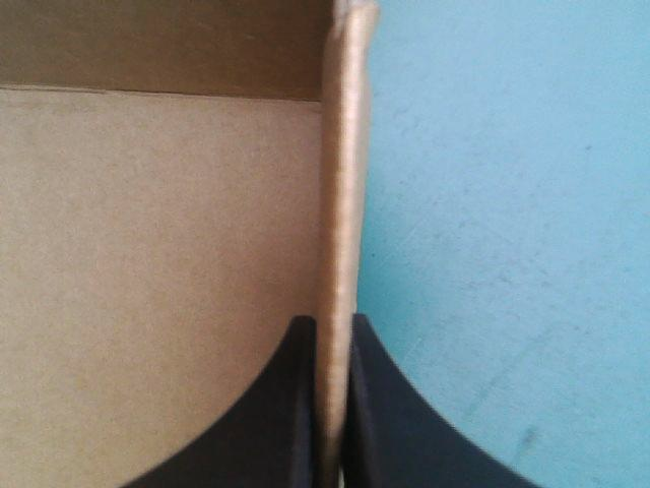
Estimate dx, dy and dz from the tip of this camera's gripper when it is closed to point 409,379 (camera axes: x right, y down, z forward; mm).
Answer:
(42, 48, 132)

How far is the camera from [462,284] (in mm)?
251

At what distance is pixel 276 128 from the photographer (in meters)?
0.204

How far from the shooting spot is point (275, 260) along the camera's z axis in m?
0.208

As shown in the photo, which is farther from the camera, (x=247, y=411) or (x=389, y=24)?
(x=389, y=24)

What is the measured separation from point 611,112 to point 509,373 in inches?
5.33

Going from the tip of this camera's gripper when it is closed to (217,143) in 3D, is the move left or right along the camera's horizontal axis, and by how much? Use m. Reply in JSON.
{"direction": "left", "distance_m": 0.045}

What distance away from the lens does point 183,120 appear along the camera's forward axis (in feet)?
0.671

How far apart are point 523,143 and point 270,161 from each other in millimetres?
126

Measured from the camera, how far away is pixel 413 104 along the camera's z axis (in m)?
0.248

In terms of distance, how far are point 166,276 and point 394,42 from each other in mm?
154

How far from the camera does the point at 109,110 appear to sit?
8.07 inches

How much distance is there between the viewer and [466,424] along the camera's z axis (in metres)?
0.252

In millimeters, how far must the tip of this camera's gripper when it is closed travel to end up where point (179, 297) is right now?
107

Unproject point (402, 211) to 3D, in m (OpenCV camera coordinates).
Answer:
(0.039, -0.004, 0.251)

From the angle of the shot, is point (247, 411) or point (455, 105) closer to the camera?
point (247, 411)

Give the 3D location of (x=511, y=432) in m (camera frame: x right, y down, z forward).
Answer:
(0.093, 0.105, 0.251)

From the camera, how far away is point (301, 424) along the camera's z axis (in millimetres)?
76

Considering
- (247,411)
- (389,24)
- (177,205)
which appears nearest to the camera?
(247,411)

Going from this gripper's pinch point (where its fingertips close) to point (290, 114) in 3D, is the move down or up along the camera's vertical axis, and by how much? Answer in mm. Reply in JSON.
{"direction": "up", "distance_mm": 75}

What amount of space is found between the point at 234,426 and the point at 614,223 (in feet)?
0.757

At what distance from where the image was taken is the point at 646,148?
0.241 metres

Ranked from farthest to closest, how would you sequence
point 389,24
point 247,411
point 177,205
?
point 389,24
point 177,205
point 247,411

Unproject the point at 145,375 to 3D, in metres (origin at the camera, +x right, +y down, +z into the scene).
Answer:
(-0.075, 0.065, 0.212)

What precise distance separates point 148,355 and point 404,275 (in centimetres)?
12.5

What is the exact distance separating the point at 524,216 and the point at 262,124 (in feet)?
0.444
